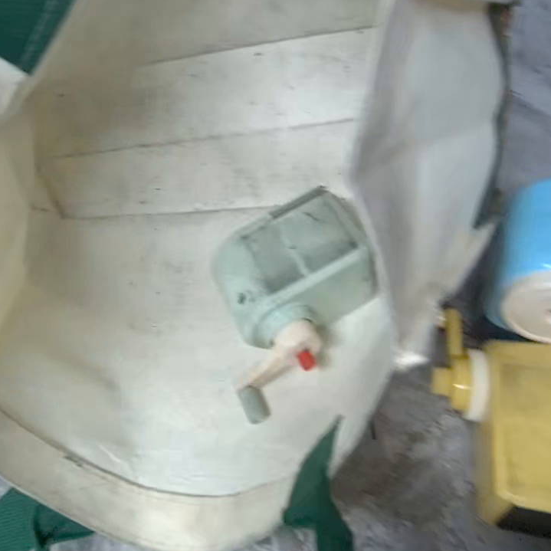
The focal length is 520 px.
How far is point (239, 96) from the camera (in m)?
0.34
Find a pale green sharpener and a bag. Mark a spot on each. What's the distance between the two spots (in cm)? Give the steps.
Pale green sharpener: at (292, 267), depth ≈ 29.9 cm
Bag: at (221, 18), depth ≈ 30.7 cm
Difference in the image plane ≈ 14.5 cm
Depth difference = 30.7 − 29.9 = 0.8 cm
Distance = √(difference in the image plane² + depth difference²) = √(14.5² + 0.8²) = 14.5 cm
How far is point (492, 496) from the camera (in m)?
0.24
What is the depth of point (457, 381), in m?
0.27
